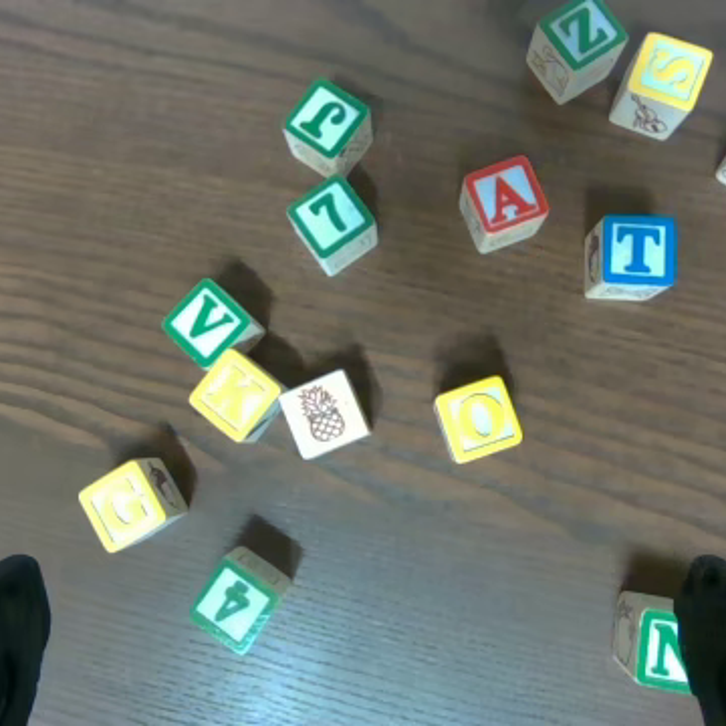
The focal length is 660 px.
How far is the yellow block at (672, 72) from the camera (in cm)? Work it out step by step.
Real size ~ 3.0 cm
Endpoints: (636, 60), (703, 82)
Size in the image = sqrt((703 - 636)**2 + (82 - 60)**2) = 71 px
Depth = focal length * real size / size in the image = 660 * 3.0 / 71 = 27.9 cm
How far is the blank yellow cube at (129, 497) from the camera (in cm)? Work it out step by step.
Real size ~ 3.1 cm
Endpoints: (115, 471), (150, 535)
Size in the image = sqrt((150 - 115)**2 + (535 - 471)**2) = 73 px
Depth = focal length * real size / size in the image = 660 * 3.1 / 73 = 28.0 cm
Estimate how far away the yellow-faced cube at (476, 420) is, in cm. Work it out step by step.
Real size ~ 3.0 cm
Endpoints: (444, 431), (513, 408)
Size in the image = sqrt((513 - 444)**2 + (431 - 408)**2) = 73 px
Depth = focal length * real size / size in the image = 660 * 3.0 / 73 = 27.1 cm
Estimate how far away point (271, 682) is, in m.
0.297
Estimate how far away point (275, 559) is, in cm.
30.3
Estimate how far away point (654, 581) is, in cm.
29.0
